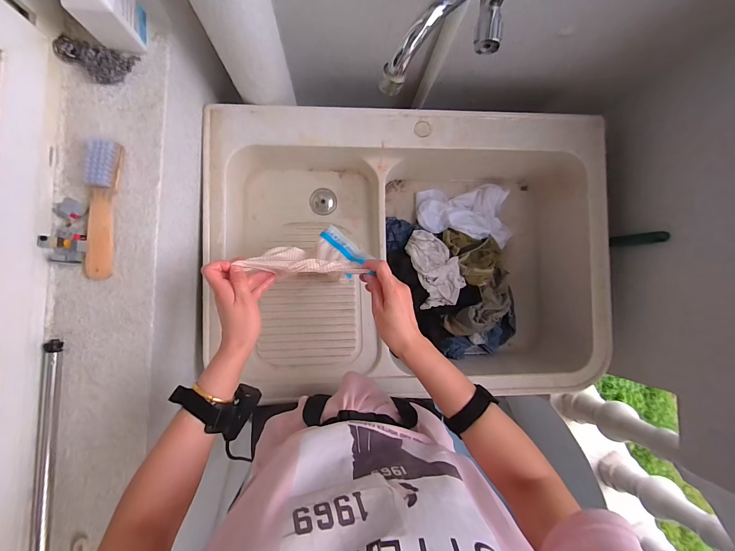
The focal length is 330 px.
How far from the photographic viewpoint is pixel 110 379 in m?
0.489

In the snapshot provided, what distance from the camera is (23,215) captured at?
43.0cm

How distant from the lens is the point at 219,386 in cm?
40.6

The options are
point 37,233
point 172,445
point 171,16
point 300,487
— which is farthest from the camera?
point 171,16

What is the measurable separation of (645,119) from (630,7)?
298 mm

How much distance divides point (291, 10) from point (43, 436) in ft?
2.565

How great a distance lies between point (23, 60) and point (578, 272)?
1004 mm

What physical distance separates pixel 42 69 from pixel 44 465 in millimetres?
544

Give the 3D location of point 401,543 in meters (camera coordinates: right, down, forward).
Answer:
(0.024, 0.192, 0.233)

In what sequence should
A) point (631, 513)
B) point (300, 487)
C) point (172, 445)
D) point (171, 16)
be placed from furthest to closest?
point (631, 513)
point (171, 16)
point (172, 445)
point (300, 487)

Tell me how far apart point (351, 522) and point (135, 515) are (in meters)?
0.237

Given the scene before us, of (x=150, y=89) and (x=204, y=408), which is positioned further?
(x=150, y=89)

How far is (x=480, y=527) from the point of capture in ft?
0.845

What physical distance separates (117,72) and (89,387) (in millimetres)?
478

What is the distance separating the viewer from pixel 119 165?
0.493m

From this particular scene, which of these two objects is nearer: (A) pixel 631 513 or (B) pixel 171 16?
(B) pixel 171 16

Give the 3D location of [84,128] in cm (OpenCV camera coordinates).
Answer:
(-43.1, -22.4, 49.4)

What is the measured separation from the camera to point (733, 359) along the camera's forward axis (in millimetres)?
558

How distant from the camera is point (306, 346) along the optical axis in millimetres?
697

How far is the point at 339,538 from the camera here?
24.3 cm

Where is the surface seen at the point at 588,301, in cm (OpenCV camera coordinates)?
(47.8, 5.7, 70.4)

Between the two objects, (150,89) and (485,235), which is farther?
(485,235)

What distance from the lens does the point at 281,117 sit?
2.159 ft
